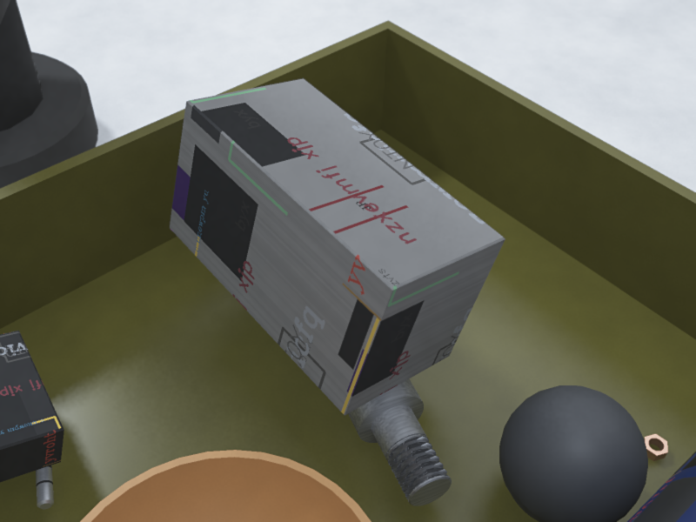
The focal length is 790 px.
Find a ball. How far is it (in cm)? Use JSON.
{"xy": [573, 457], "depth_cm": 28.7}
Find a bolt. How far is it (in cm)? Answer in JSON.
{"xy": [403, 442], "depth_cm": 32.1}
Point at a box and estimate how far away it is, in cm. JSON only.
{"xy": [327, 237], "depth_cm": 28.9}
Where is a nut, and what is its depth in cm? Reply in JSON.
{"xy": [657, 443], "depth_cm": 35.0}
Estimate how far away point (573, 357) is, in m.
0.39
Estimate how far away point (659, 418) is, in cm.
36.2
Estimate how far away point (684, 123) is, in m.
0.53
